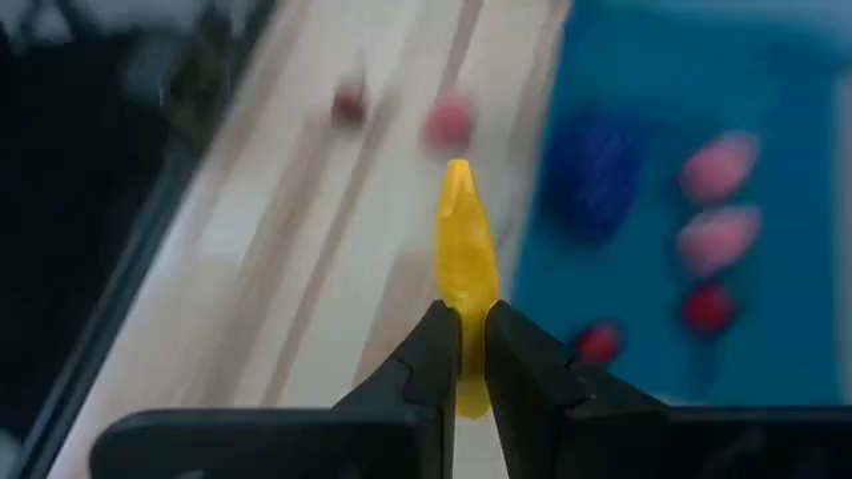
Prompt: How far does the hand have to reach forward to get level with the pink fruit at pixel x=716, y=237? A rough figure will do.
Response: 0.10m

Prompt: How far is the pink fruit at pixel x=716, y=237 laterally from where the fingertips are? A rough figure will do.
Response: right 0.13m

